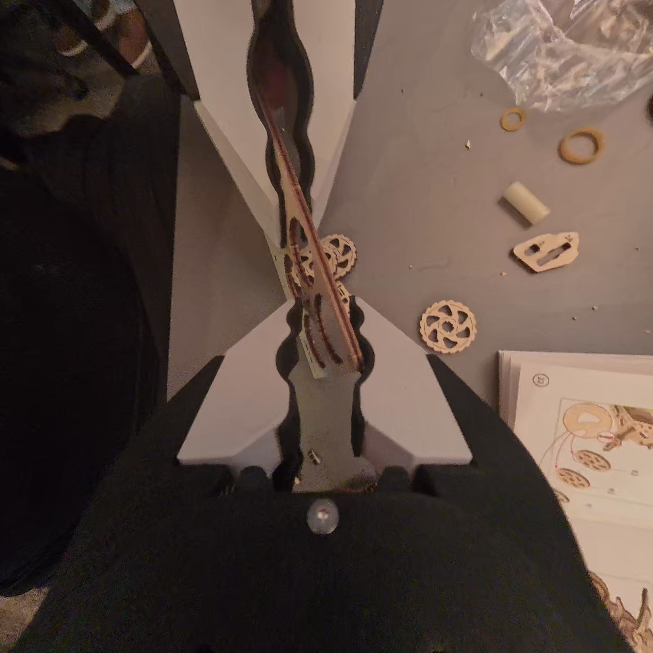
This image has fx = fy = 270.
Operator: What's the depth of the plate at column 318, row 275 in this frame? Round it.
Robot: 11 cm
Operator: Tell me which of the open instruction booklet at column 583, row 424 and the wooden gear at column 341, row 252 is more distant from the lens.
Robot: the wooden gear
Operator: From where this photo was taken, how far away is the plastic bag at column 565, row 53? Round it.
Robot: 16 cm
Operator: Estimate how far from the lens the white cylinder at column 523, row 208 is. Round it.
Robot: 16 cm
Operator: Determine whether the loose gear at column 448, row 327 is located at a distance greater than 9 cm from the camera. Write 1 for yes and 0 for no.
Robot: 1
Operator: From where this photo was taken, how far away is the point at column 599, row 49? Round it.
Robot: 15 cm
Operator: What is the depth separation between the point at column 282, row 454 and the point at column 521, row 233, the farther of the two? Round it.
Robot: 9 cm
